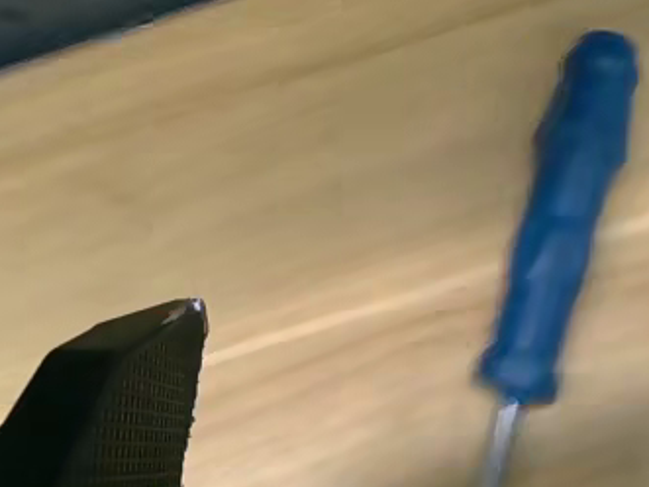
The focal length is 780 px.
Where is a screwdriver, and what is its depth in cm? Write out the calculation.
Pixel: (585, 128)
Opposite edges: (477, 366), (557, 386)
Span in the image = √((557 − 477)² + (386 − 366)²) = 82 px
True span ≈ 1.8 cm
Distance from the camera = focal length × true span / span in the image = 780 × 1.8 / 82 = 17.1 cm
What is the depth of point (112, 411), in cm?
7.2
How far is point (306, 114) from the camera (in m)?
0.201
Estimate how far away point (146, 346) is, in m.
0.082
